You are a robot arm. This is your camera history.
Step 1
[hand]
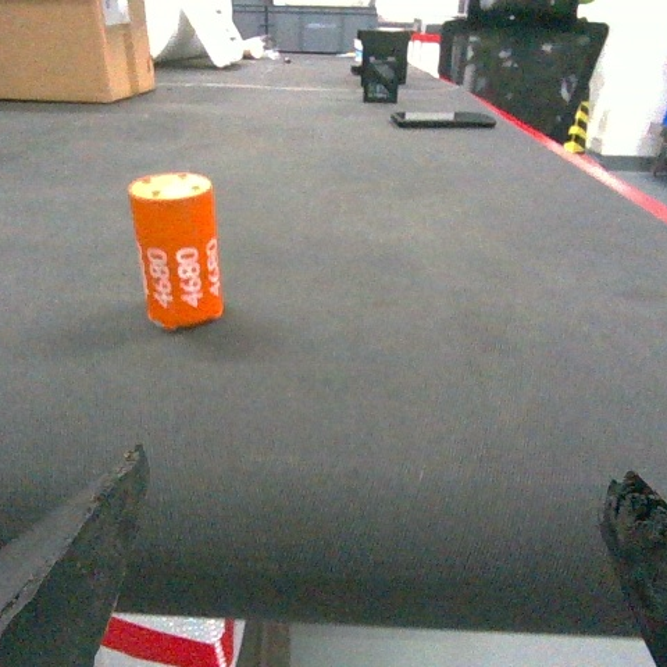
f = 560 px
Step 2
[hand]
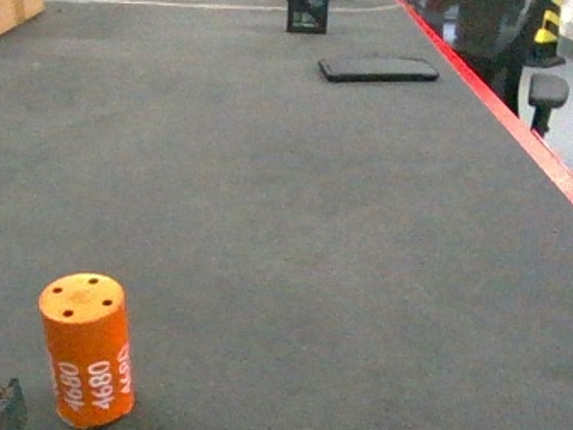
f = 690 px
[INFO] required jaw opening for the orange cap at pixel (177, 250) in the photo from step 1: 4.3cm
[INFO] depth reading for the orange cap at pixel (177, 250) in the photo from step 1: 30.3cm
